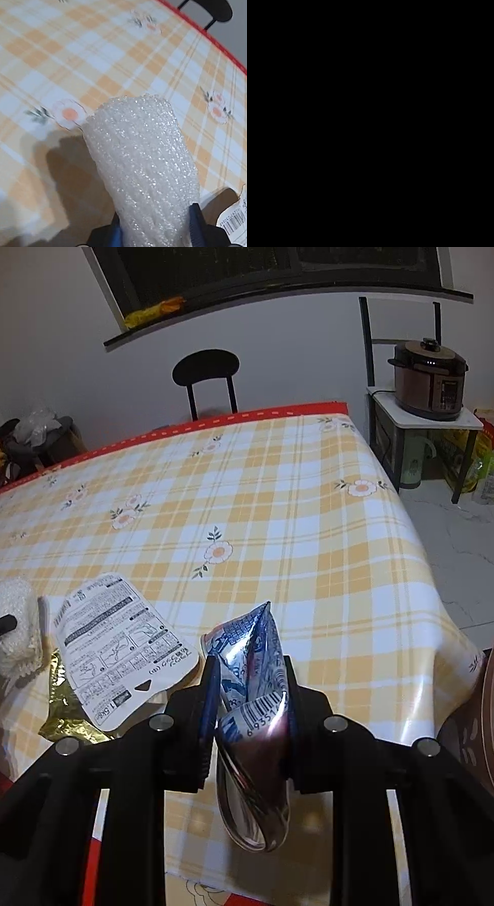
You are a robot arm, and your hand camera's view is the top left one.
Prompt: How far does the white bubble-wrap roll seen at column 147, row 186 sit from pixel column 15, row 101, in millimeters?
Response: 132 millimeters

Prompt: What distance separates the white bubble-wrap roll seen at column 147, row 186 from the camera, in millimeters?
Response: 111 millimeters

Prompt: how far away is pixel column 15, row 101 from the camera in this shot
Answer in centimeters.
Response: 16.7 centimeters

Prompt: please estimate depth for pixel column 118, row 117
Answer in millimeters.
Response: 122 millimeters

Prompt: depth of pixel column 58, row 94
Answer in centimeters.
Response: 18.9 centimeters

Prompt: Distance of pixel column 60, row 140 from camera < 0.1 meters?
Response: no

